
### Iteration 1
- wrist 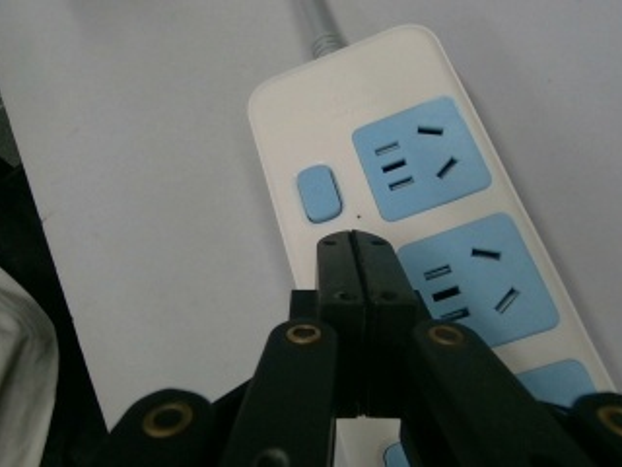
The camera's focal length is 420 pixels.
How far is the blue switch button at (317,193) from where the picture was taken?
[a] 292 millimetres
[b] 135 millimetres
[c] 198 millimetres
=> b
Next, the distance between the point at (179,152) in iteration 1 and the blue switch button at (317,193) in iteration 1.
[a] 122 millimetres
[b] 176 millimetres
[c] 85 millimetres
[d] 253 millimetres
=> c

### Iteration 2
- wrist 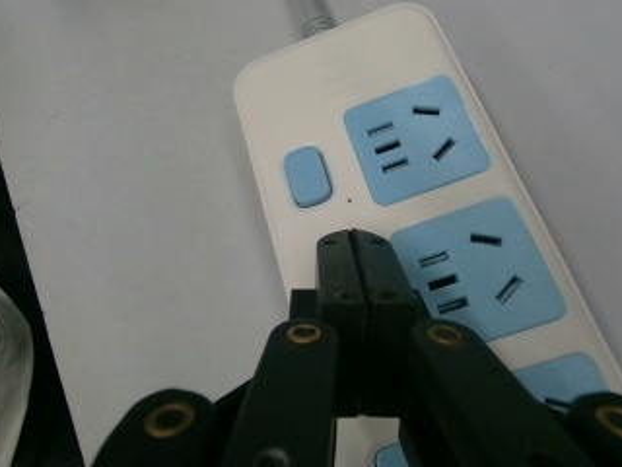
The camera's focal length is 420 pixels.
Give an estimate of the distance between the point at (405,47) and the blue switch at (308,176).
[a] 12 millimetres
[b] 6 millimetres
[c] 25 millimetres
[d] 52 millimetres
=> d

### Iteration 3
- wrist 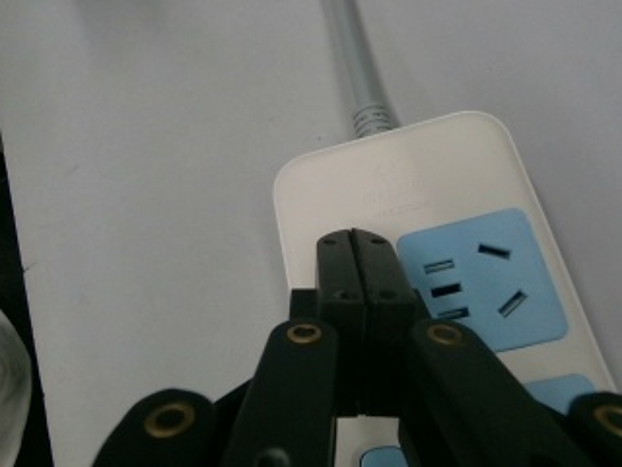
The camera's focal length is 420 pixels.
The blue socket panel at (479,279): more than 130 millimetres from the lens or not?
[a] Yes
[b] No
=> b
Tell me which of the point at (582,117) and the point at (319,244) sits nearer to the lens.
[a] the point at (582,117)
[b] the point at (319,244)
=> b
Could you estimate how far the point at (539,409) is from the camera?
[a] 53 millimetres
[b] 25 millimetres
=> a
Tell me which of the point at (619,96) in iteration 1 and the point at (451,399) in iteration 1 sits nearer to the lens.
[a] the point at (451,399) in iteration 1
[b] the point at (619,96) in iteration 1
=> a
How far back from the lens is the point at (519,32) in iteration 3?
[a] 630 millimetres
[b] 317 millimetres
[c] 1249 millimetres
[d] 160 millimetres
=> d
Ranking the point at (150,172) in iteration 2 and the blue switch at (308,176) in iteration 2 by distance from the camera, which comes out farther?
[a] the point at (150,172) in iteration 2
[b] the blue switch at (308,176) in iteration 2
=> a
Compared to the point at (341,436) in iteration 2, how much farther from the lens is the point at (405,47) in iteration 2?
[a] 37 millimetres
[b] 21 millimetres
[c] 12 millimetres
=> a
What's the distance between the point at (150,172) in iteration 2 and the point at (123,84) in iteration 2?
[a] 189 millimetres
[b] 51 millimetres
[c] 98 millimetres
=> b
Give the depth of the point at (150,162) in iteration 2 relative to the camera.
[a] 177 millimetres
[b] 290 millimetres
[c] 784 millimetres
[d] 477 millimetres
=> a
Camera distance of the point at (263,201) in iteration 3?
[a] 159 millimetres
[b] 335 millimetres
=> a
